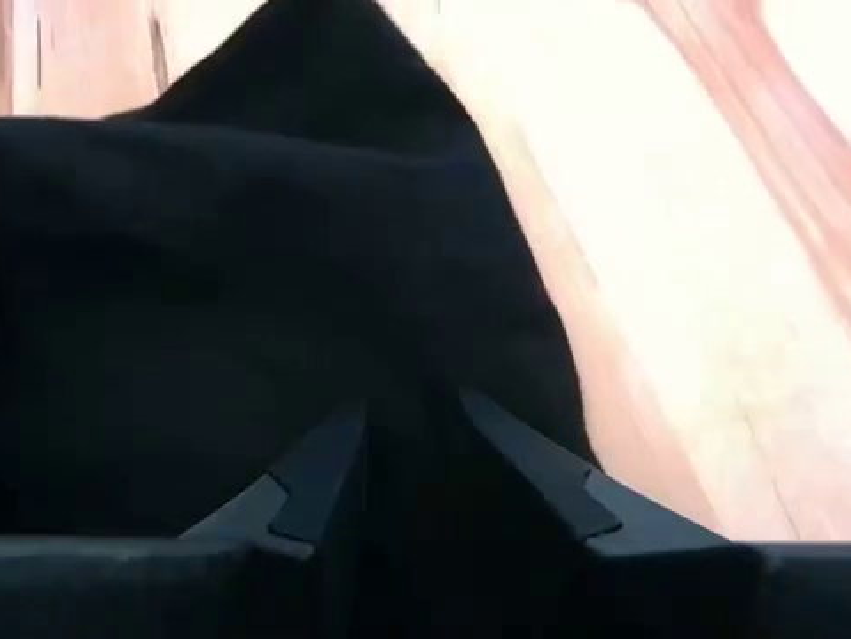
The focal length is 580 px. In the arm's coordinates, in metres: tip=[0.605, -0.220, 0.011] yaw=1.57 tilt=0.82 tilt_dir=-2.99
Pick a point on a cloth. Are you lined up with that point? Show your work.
Cloth: pixel (412, 426)
Going straight down, the gripper lands at: (418, 427)
Error right in the image ≈ -0.001 m
Error up in the image ≈ 0.000 m
Image right, in the arm's axes = (cos(yaw), sin(yaw)) = (cos(1.57), sin(1.57)) = (0.001, 1.000)
Image up, in the arm's axes = (-sin(yaw), cos(yaw)) = (-1.000, 0.001)
Move = error right × image right + error up × image up = -0.001 × (0.001, 1.000) + 0.000 × (-1.000, 0.001) = (0.000, -0.001) m
New position = tip + move = (0.605, -0.220) + (0.000, -0.001) = (0.605, -0.221) m
Distance to move = √(0.000² + (-0.001)²) = 0.001 m
Lined up (within 0.02 m)? 0.001 < 0.02, so yes
